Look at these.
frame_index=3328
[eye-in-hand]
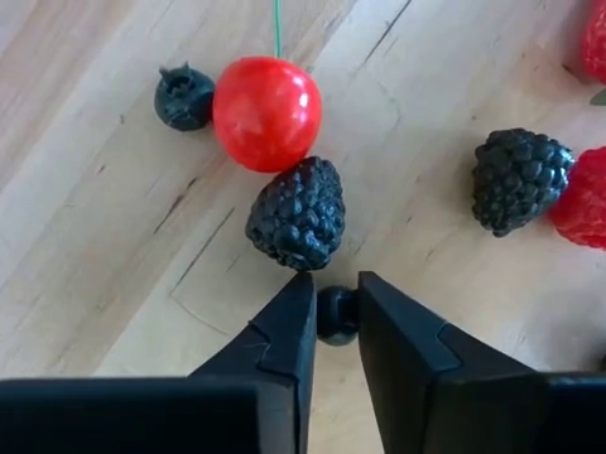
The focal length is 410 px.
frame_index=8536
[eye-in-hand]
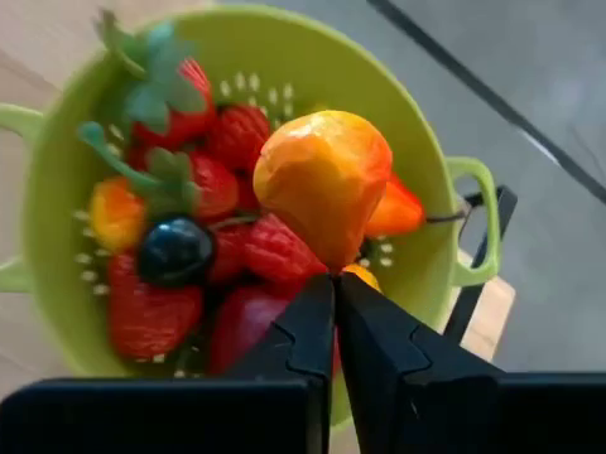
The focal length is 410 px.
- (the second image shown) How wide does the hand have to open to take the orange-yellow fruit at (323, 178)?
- Just about 0.029 m.
